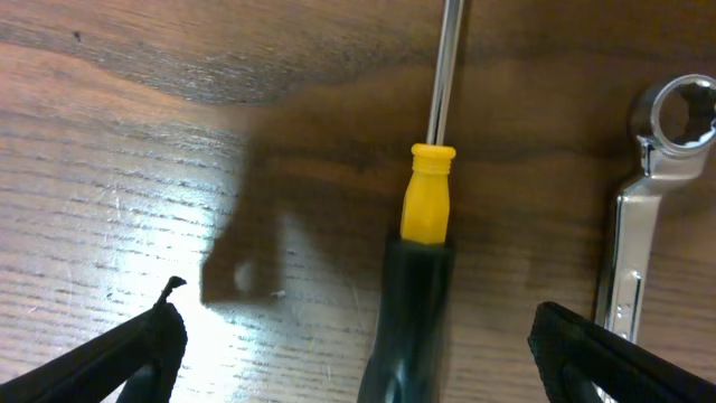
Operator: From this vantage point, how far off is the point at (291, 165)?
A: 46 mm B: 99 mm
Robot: B
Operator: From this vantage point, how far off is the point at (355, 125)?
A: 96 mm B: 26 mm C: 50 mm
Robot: A
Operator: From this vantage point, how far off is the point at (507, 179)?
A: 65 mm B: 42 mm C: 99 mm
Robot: C
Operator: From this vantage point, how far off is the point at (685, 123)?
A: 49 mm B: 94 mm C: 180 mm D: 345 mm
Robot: B
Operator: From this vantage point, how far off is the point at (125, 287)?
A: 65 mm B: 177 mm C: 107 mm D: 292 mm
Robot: C
